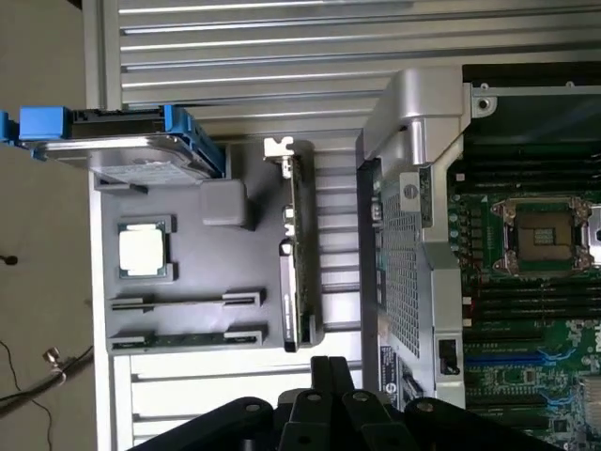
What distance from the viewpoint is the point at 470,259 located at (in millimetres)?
360

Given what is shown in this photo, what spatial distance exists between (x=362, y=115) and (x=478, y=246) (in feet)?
0.573

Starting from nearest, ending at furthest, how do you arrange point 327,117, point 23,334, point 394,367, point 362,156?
point 362,156
point 394,367
point 327,117
point 23,334

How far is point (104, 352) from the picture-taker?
1.220ft

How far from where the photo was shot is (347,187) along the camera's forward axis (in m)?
0.382

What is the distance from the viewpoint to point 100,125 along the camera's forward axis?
0.227 meters

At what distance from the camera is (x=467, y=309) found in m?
0.343

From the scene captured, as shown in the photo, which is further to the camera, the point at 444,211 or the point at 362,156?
the point at 362,156

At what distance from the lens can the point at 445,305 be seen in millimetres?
207

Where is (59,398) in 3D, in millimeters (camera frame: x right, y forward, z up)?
(-798, 1214, -561)

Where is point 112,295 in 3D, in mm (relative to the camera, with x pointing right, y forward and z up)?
(-187, 366, -65)

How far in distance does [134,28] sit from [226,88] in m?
0.119

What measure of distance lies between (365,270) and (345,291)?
3.5 centimetres

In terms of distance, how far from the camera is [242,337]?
13.70 inches

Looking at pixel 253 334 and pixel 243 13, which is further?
pixel 243 13

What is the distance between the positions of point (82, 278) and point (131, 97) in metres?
1.054

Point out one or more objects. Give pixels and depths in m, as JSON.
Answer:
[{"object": "parts tray", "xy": [207, 272], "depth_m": 0.369}]

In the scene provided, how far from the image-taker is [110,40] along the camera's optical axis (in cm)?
38.6
